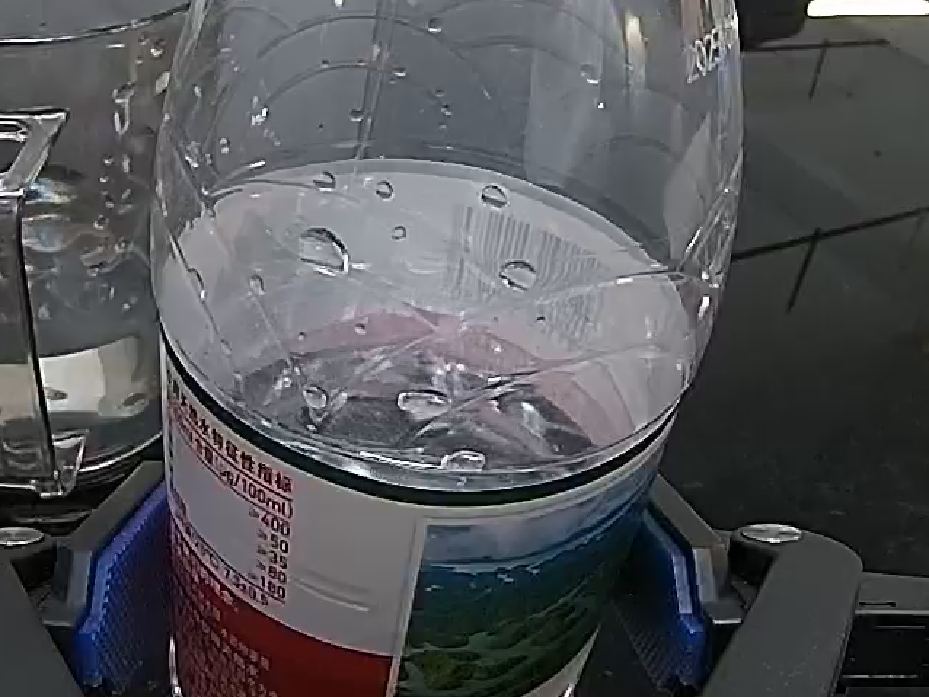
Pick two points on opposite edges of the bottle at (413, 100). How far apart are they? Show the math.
Real size ≈ 5.6 cm
Edges: (168, 88), (740, 118)
Size in pixels = √((740 - 168)² + (118 - 88)²) = 573 px
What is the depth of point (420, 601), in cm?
10.7
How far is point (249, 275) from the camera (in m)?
0.10
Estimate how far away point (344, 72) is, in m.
0.09
